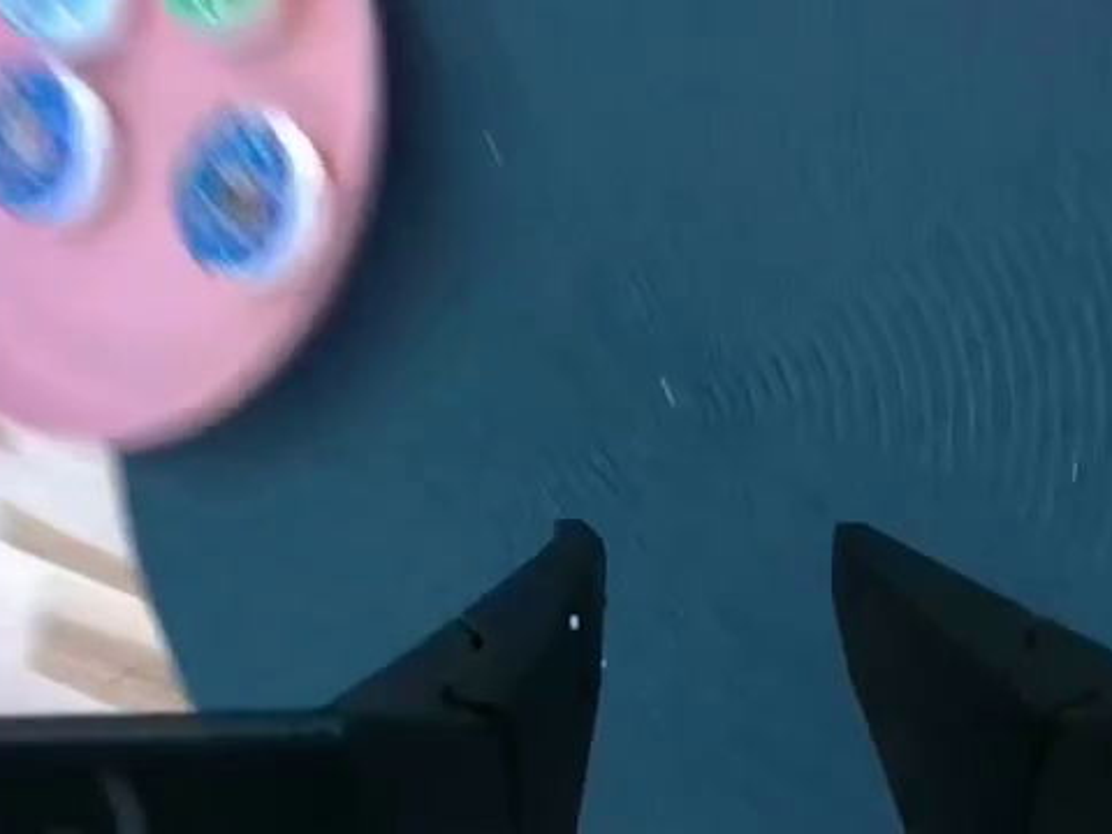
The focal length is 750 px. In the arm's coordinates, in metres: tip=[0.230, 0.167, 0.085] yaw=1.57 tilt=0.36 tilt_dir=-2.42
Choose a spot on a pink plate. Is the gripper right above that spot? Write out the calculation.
Pink plate: at (77, 323)
Going straight down, the gripper lands at: (772, 459)
Offset right in the picture ≈ -0.227 m
Offset up in the picture ≈ 0.038 m
Picture right, in the arm's axes = (cos(yaw), sin(yaw)) = (cos(1.57), sin(1.57)) = (0.001, 1.000)
Picture up, in the arm's axes = (-sin(yaw), cos(yaw)) = (-1.000, 0.001)
Move = offset right × picture right + offset up × picture up = -0.227 × (0.001, 1.000) + 0.038 × (-1.000, 0.001) = (-0.038, -0.227) m
Target = tip + move = (0.230, 0.167) + (-0.038, -0.227) = (0.192, -0.060) m
Distance to move = √((-0.038)² + (-0.227)²) = 0.230 m
Lined up (within 0.02 m)? 0.230 ≥ 0.02, so no
